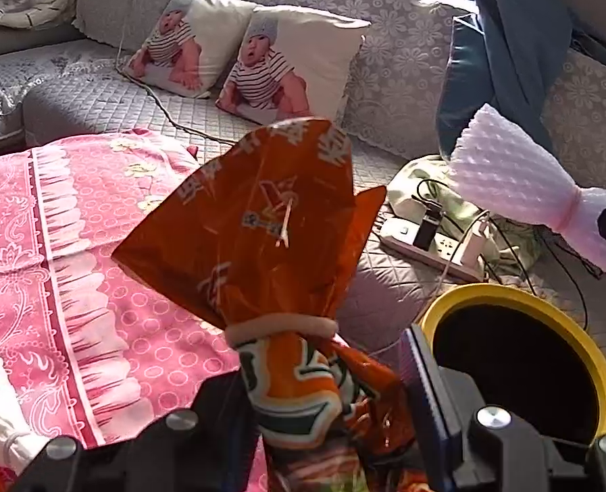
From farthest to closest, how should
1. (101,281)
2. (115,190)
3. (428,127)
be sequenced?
(428,127) → (115,190) → (101,281)

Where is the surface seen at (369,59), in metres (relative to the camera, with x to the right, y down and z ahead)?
(0.188, -0.550, 1.124)

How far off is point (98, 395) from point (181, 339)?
3.34 inches

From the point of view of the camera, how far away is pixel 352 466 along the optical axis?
8.4 cm

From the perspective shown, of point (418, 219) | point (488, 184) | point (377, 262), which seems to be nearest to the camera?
point (488, 184)

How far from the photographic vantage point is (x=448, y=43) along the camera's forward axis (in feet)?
3.324

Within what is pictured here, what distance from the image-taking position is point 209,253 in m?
0.104

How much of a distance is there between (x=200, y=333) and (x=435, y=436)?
276 millimetres

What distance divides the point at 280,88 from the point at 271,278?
1083 mm

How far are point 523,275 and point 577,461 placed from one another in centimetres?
76.4

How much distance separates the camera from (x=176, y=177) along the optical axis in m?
0.530

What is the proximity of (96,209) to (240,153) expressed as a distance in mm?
395

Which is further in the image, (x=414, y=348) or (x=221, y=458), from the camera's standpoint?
(x=414, y=348)

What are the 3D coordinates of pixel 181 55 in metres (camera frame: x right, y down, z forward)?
(-0.399, -0.604, 1.193)

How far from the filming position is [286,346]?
9.0cm

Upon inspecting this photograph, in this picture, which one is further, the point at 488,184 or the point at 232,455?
the point at 488,184

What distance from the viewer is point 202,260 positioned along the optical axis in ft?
0.344

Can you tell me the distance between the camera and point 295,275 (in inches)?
3.89

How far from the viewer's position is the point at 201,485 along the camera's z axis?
2.66 inches

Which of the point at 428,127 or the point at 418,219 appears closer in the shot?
the point at 418,219

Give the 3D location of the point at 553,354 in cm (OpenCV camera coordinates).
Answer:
(33.5, 15.0, 47.4)

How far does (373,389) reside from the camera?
103mm

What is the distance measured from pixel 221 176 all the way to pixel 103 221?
370 millimetres
